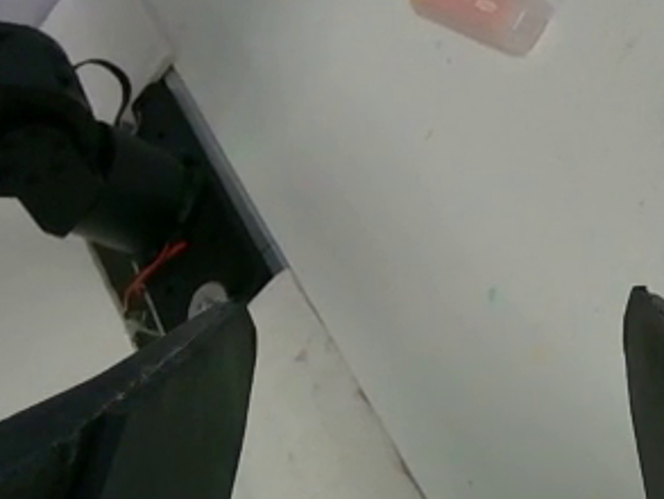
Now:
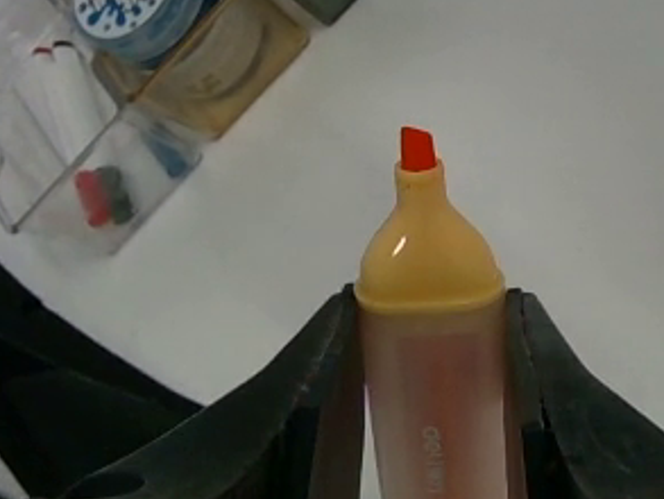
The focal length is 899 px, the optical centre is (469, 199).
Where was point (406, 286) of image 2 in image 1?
moved
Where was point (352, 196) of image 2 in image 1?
out of view
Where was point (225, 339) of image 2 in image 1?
out of view
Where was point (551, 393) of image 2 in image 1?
on the gripper
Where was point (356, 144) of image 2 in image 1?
out of view
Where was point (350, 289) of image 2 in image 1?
on the gripper
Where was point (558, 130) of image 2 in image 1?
out of view
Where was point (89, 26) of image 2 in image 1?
out of view
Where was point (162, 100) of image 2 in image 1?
out of view
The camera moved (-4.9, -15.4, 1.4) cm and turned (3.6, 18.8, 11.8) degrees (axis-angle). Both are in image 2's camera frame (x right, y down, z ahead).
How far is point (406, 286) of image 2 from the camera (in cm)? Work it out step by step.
In image 1: it moved, so can't triangulate
Estimated depth ~ 13.5 cm
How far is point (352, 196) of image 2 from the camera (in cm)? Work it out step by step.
In image 1: out of view, so can't triangulate
Estimated depth ~ 41.7 cm
